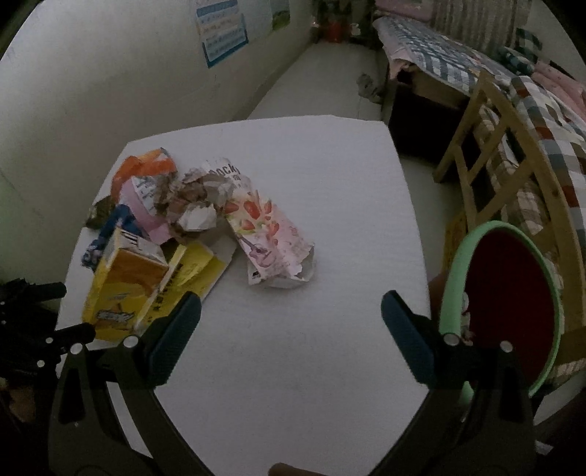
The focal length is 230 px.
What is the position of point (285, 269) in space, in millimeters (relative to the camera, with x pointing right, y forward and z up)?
(-6, 201, -35)

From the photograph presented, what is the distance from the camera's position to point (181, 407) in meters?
0.16

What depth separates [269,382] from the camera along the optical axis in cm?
17.5

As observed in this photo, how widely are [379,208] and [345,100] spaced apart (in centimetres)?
117.4

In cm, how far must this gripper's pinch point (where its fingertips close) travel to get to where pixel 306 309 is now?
8.9

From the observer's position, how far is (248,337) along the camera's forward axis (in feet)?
0.65

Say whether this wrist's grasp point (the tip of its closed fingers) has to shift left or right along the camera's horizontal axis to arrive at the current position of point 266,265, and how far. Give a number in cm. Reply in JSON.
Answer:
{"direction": "left", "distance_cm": 2.1}

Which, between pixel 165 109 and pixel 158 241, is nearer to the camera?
pixel 158 241

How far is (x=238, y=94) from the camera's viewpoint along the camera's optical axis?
0.98m

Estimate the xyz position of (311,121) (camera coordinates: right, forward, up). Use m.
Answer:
(0.033, 0.342, 0.179)

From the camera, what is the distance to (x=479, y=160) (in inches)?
18.35

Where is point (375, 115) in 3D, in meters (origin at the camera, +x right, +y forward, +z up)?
(0.461, 1.058, 0.624)

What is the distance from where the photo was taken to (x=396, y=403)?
0.15 metres

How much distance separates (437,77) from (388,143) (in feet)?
1.63

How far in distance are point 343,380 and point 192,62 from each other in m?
0.98

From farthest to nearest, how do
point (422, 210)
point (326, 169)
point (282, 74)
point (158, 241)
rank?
1. point (282, 74)
2. point (422, 210)
3. point (326, 169)
4. point (158, 241)

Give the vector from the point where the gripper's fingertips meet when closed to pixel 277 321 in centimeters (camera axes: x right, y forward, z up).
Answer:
(-1.4, 7.4, -5.1)

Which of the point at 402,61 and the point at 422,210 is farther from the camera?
the point at 422,210

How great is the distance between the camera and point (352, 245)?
0.771 feet

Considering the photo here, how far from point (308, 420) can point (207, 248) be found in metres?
0.19

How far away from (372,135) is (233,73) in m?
0.92

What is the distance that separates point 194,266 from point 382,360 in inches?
7.88

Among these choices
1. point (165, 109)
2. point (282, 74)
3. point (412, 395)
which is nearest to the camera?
point (412, 395)

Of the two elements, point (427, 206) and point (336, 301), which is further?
point (427, 206)

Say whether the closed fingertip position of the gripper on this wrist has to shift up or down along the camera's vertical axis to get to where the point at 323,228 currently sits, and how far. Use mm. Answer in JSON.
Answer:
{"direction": "up", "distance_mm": 38}

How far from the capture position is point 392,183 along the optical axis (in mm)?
270

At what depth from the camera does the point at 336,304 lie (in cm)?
20.7
